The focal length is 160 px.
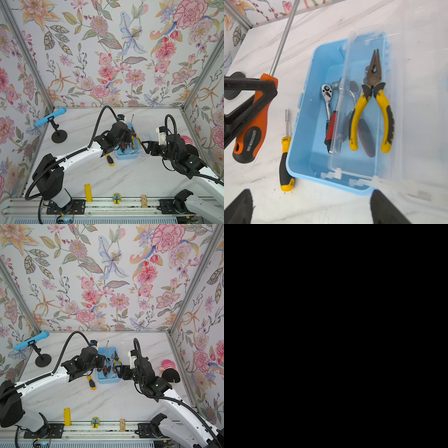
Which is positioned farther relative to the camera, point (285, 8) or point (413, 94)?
point (285, 8)

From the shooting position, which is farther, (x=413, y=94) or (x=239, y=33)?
(x=239, y=33)

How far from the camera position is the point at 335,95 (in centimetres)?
37.9

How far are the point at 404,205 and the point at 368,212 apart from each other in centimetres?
5.5

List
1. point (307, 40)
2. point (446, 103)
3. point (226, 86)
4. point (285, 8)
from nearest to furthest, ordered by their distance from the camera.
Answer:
point (226, 86) < point (446, 103) < point (307, 40) < point (285, 8)

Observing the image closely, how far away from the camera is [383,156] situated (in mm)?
232

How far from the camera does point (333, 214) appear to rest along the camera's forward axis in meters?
0.288

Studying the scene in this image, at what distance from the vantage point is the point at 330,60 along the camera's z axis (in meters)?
0.395

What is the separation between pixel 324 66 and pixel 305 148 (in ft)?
0.637

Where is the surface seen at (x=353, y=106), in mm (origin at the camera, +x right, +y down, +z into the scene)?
(33, -12, 347)

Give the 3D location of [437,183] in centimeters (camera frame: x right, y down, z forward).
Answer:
(14.2, 9.5, 25.9)

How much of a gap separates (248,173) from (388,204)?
0.412 meters

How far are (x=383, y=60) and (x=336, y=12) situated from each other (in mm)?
309

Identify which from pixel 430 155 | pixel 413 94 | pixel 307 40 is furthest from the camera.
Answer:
pixel 307 40

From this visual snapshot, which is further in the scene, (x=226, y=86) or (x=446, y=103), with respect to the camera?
(x=446, y=103)

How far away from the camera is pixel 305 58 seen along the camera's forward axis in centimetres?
47.2

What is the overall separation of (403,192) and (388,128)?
11.2 cm

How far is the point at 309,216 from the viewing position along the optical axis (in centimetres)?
29.9

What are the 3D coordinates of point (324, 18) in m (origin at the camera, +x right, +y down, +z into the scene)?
(-0.039, -0.282, 0.510)

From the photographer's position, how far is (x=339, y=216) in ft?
0.931

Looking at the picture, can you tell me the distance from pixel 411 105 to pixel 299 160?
227mm

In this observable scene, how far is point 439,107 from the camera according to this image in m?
0.296

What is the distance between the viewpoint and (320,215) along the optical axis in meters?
0.294
